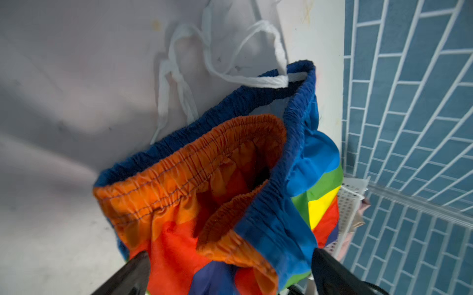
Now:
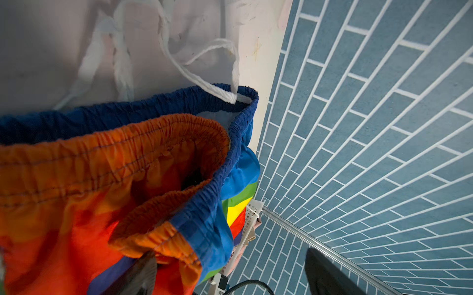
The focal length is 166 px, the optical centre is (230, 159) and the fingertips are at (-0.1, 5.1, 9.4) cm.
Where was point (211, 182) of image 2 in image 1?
[269, 182]
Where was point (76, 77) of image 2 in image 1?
[158, 114]
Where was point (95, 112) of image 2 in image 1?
[164, 144]
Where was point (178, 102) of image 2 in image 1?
[226, 109]
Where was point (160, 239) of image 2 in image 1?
[229, 248]
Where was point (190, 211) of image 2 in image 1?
[252, 217]
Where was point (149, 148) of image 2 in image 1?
[207, 160]
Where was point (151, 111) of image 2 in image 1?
[205, 127]
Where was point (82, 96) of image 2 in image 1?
[165, 127]
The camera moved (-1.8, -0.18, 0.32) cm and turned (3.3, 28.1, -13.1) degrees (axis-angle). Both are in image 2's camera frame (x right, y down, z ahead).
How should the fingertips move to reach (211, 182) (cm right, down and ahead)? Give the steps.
In image 1: (269, 182)
Lens distortion: small
Without the rotation = (269, 182) rotated by (-3.3, -28.1, 13.1) degrees = (179, 191)
Shift in x = 179 - 211 = -32 px
Pixels from centre = 179 - 230 = -51 px
Depth = (focal length * move right - pixels from centre * move ahead) / shift = (166 * (-1.8) - (-51) * 0.32) / (-32) = (-298.8 - (-16.32)) / (-32) = -282.48 / (-32) = 8.8 cm
Right of the camera = (x - centre x) * depth / focal length = (211 - 230) * 8.8 / 166 = -1.0 cm
Down from the camera = (y - centre y) * depth / focal length = (182 - 159) * 8.8 / 166 = 1.2 cm
From the fingertips = (right, down, depth) - fingertips = (-1.0, 1.2, 8.8) - (-0.1, 5.1, 9.4) = (-0.9, -3.9, -0.6) cm
Between the fingers? no
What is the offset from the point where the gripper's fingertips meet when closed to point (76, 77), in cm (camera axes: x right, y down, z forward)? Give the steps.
In image 1: (158, 114)
Lens distortion: small
Without the rotation = (158, 114) rotated by (-3.3, -28.1, 13.1) degrees = (46, 74)
Shift in x = 46 - 76 = -30 px
Pixels from centre = 46 - 230 = -184 px
Depth = (focal length * move right - pixels from centre * move ahead) / shift = (166 * (-1.8) - (-184) * 0.32) / (-30) = (-298.8 - (-58.88)) / (-30) = -239.92 / (-30) = 8.0 cm
Right of the camera ~ -7.4 cm
Down from the camera ~ -3.8 cm
From the fingertips = (right, down, depth) - fingertips = (-7.4, -3.8, 8.0) - (-0.1, 5.1, 9.4) = (-7.3, -8.9, -1.4) cm
Between the fingers? no
